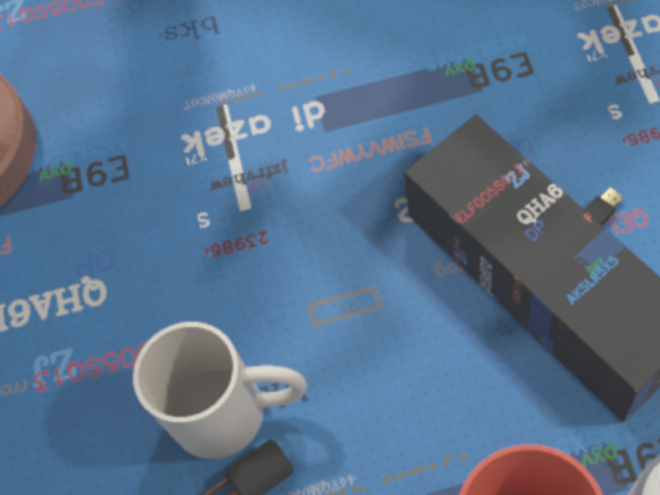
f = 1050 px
- What's the distance to the box located at x=552, y=267 from the camera position (millimetres)? Reply in plain English.
- Measured from the camera, the box located at x=552, y=267 is 686 mm away.
- Is the surface at x=486, y=205 at less than 400 mm from the camera? (Y/N)
- N
- the depth at the surface at x=357, y=91 (millimetres)? Reply in plain English.
- The camera is separated from the surface at x=357, y=91 by 845 mm.
- Could you estimate how far the surface at x=433, y=175 is from the camera (millimetres)? Reply in plain English.
- The distance between the lens and the surface at x=433, y=175 is 726 mm.
- need distance the box located at x=552, y=267 to the surface at x=354, y=335
Report lengths in millimetres. Reply in plain English.
- The estimated distance from the surface at x=354, y=335 to the box located at x=552, y=267 is 155 mm.
